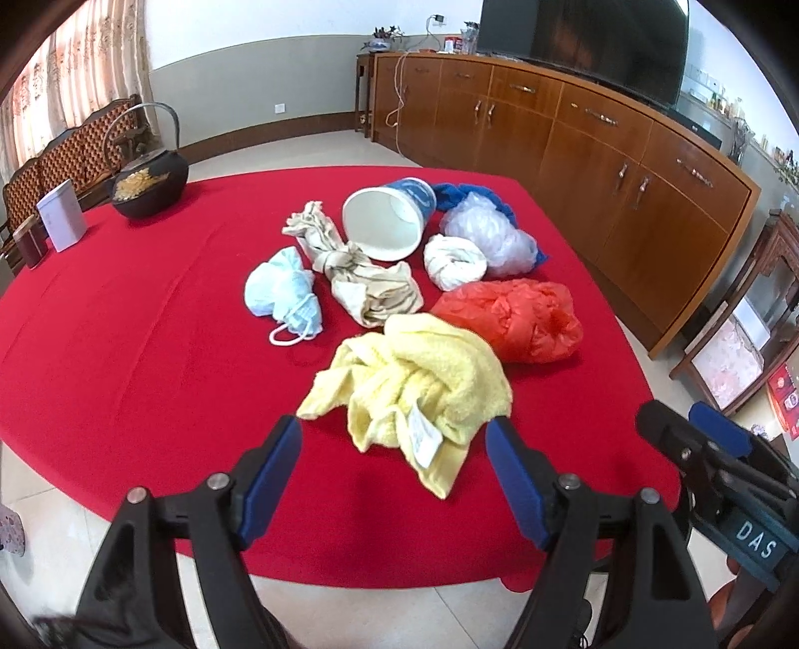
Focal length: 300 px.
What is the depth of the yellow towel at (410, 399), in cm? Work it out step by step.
Actual size ≈ 7.0 cm
Endpoints: (383, 447), (453, 325)
Size in pixels = √((453 − 383)² + (447 − 325)²) = 141 px
Depth = focal length × actual size / size in pixels = 300 × 7.0 / 141 = 14.9 cm
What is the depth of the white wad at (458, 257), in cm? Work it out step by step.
Actual size ≈ 4.8 cm
Endpoints: (425, 269), (480, 250)
Size in pixels = √((480 − 425)² + (269 − 250)²) = 58 px
Depth = focal length × actual size / size in pixels = 300 × 4.8 / 58 = 24.8 cm
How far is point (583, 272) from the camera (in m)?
0.289
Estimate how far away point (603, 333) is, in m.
0.230
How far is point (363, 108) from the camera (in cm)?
205.2
